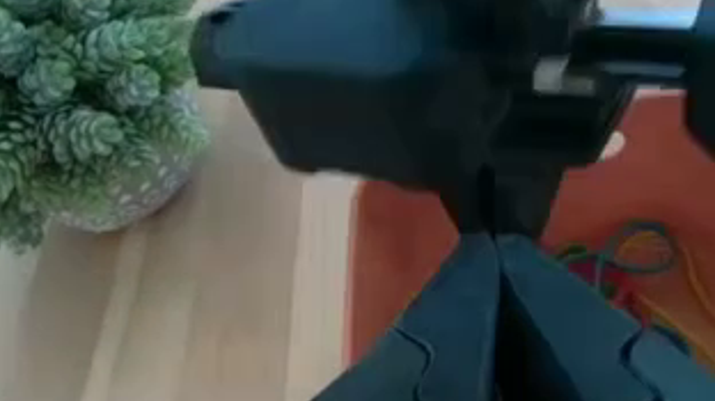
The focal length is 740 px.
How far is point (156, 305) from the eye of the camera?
1.173 ft

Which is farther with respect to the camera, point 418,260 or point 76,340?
point 76,340

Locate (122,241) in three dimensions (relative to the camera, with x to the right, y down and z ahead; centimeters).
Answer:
(-11.7, 2.0, 38.7)

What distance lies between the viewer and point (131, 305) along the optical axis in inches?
14.24

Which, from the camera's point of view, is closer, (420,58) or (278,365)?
(420,58)

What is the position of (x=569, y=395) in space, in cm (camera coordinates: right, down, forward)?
(1.9, 1.7, 6.6)

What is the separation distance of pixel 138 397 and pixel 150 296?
4.9cm

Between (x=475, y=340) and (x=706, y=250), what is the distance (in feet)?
0.799

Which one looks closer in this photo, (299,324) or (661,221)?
(661,221)

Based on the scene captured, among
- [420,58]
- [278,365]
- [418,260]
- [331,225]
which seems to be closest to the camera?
[420,58]

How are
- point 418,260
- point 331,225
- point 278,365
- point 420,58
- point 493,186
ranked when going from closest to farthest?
point 420,58 < point 493,186 < point 418,260 < point 278,365 < point 331,225

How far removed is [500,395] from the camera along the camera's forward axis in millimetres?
63

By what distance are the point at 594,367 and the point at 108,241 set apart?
0.353 m

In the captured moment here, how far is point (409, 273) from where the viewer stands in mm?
280

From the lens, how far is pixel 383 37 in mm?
130

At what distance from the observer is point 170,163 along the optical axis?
349 millimetres

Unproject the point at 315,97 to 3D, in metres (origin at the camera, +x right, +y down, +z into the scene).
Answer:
(-0.008, -0.019, 0.137)

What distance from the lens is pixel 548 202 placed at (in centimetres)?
21.3

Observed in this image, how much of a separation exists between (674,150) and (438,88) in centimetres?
16.4

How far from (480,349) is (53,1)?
28.9cm

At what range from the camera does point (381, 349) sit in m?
0.073

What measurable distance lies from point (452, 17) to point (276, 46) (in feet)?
0.111

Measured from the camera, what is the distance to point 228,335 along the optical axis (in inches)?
13.25
